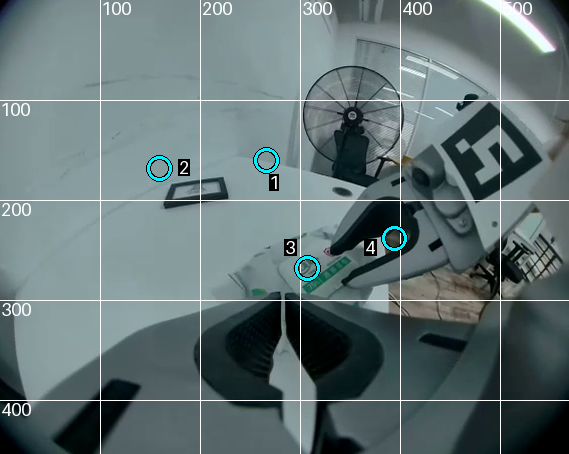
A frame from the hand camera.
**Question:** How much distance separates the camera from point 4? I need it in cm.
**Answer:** approx. 151.7 centimetres

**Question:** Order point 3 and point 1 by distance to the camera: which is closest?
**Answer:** point 3

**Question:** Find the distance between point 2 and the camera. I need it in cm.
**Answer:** approx. 35.0 centimetres

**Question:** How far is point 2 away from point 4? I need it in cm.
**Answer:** approx. 202.7 centimetres

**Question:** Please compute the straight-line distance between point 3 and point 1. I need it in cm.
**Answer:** approx. 89.6 centimetres

